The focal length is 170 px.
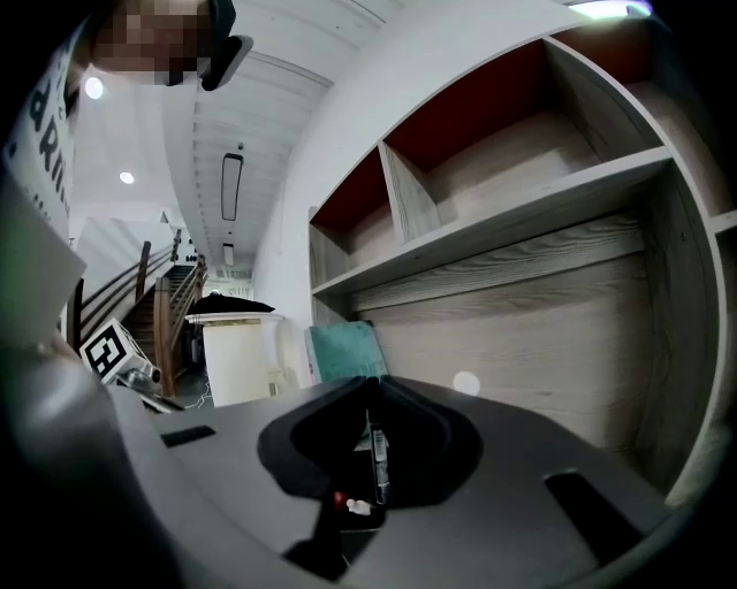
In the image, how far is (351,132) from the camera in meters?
0.558

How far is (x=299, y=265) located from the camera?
2.989ft

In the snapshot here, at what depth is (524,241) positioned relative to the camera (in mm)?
189

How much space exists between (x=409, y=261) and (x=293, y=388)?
1.279m

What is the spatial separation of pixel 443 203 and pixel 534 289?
219mm

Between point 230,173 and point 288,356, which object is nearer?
point 288,356

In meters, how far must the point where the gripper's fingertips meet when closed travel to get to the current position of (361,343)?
0.306

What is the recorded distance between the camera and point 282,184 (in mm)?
1569

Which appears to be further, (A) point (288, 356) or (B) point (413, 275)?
(A) point (288, 356)

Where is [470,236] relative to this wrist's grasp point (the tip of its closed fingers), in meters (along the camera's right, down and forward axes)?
(0.115, -0.115, 0.067)

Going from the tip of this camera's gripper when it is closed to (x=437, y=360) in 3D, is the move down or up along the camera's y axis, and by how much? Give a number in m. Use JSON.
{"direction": "down", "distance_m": 0.079}

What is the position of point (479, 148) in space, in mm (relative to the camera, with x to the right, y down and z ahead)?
(195, -262, 233)

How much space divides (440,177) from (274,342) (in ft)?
5.784

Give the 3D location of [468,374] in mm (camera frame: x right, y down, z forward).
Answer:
(165, 143, 263)

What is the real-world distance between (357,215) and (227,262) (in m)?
4.455

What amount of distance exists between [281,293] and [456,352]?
130.6 centimetres

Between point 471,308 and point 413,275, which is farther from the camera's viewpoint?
point 413,275

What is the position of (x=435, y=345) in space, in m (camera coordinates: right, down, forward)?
(0.120, 0.102, 0.314)

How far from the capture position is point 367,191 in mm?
370

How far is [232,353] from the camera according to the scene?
59.8 cm

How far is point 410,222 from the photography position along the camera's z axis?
0.230m

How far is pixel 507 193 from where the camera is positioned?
21.2cm

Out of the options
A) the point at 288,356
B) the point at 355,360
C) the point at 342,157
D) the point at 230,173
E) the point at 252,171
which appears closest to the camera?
the point at 355,360

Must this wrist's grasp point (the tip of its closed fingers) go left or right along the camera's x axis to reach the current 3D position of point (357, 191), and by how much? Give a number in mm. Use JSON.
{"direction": "left", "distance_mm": 28}

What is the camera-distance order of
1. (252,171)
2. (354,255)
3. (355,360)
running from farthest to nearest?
1. (252,171)
2. (354,255)
3. (355,360)

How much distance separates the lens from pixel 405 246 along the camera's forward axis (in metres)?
0.208

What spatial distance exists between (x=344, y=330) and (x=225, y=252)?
3.951 metres
